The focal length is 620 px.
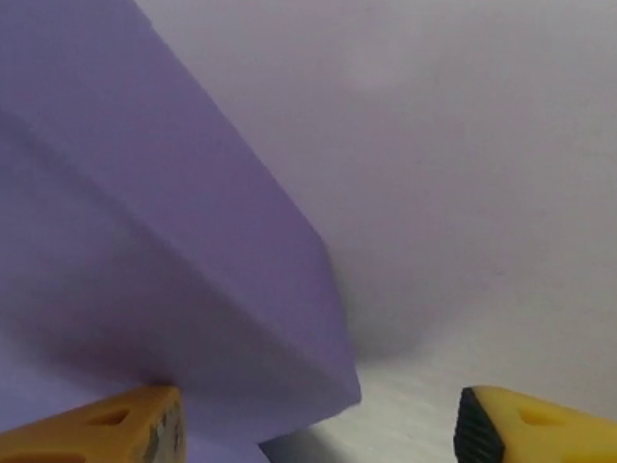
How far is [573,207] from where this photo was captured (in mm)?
114

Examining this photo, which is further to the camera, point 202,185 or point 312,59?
point 312,59

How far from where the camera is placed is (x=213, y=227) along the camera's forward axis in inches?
3.30

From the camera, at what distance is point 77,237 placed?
64 mm

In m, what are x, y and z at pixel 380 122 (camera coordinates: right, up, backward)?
(0.016, 0.025, -0.139)

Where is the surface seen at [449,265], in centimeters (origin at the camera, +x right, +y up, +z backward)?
(2.9, -0.7, -12.7)

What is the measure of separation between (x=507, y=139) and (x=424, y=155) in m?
0.018

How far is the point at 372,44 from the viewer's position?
5.58 inches

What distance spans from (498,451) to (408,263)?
60mm

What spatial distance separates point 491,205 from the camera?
0.403 ft

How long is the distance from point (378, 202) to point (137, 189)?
3.11 inches

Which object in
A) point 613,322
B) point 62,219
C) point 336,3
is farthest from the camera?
point 336,3

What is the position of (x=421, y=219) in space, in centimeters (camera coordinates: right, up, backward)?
(2.4, 0.3, -13.1)

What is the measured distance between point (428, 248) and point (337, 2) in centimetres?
6.5

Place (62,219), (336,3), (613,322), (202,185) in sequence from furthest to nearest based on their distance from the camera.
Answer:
1. (336,3)
2. (613,322)
3. (202,185)
4. (62,219)

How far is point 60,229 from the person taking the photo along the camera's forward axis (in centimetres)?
6.2

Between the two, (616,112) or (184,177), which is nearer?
(184,177)

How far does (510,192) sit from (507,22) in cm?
3.6

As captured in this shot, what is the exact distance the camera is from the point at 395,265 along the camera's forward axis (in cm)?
13.4

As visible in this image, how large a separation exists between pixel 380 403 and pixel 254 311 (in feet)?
0.190

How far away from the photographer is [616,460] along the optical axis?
7.2cm

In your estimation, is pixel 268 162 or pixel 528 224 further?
pixel 268 162

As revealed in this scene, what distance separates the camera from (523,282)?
0.118 m
